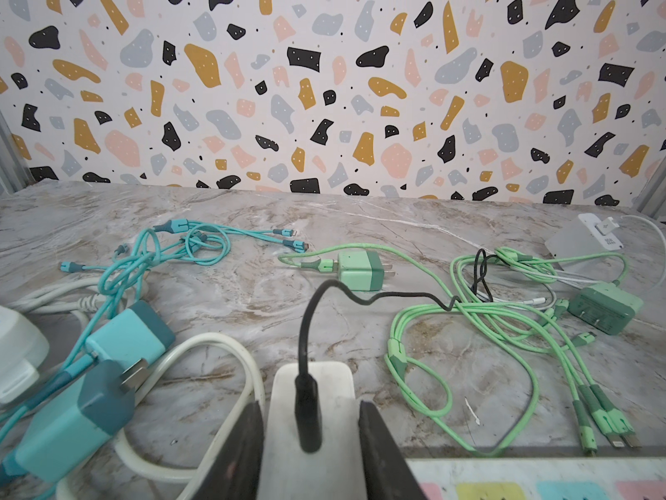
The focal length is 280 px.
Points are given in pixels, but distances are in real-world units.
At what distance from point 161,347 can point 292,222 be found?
25.1 cm

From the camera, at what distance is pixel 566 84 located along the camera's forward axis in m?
0.493

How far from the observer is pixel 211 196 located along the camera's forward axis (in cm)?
46.8

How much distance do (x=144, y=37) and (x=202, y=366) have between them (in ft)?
1.585

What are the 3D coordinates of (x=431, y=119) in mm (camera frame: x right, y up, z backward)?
(171, 212, -509)

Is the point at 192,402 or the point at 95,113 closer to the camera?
the point at 192,402

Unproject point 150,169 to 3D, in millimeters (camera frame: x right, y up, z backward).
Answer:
(-351, 144, -515)

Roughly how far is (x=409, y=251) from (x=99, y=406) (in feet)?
1.125

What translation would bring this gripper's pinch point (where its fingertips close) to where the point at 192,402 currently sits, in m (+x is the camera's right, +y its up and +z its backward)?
(-0.093, -0.047, -0.094)

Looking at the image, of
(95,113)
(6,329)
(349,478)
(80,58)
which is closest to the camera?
(349,478)

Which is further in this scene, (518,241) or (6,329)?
(518,241)

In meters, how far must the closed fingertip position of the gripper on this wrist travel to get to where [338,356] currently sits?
0.143

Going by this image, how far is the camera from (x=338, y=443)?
3.39 inches

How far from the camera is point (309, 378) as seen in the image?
0.086 m

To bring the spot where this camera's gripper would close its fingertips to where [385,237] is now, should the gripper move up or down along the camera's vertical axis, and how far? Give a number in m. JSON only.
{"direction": "up", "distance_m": 0.069}

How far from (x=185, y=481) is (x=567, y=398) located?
27.8 cm

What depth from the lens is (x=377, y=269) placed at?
0.974ft

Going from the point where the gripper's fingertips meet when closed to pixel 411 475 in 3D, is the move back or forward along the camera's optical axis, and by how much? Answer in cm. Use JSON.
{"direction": "back", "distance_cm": 3.0}

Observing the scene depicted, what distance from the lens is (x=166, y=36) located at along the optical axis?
42.4 centimetres

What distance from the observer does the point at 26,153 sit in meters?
0.484

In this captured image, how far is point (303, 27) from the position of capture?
435mm

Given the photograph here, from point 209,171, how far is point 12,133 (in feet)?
1.134

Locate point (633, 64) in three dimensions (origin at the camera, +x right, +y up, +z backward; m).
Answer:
(0.471, 0.273, -0.485)

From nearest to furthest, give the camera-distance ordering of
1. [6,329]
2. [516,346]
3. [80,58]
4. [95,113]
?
1. [6,329]
2. [516,346]
3. [80,58]
4. [95,113]

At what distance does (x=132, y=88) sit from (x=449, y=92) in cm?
52.9

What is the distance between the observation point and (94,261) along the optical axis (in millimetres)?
299
